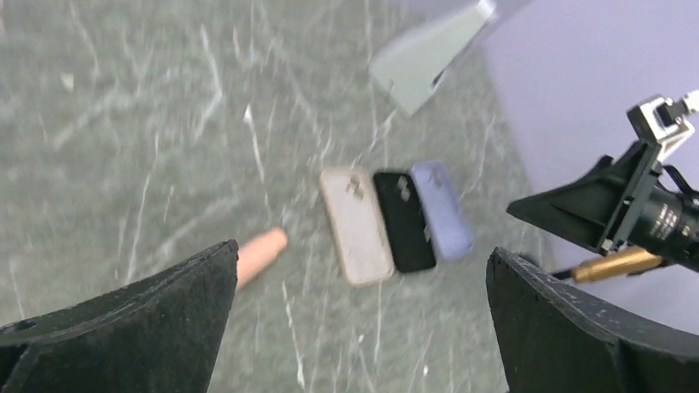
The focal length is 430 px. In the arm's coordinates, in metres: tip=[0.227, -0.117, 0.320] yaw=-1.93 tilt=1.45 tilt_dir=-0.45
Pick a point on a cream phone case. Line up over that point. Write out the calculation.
Cream phone case: pixel (349, 192)
Spot straight below the gripper: (149, 365)
Gap right in the image ≈ 0.184 m
Gap up in the image ≈ 0.239 m
Image right, in the arm's axes = (cos(yaw), sin(yaw)) = (cos(-1.93), sin(-1.93)) = (-0.352, -0.936)
Image up, in the arm's axes = (-sin(yaw), cos(yaw)) = (0.936, -0.352)
Move = gap right * image right + gap up * image up = 0.184 * (-0.352, -0.936) + 0.239 * (0.936, -0.352) = (0.159, -0.256) m
Target = tip + move = (0.227, -0.117) + (0.159, -0.256) = (0.386, -0.373) m
Distance to move = sqrt(0.159^2 + (-0.256)^2) = 0.301 m
Lined up before the move (within 0.02 m)? 0.301 >= 0.02, so no
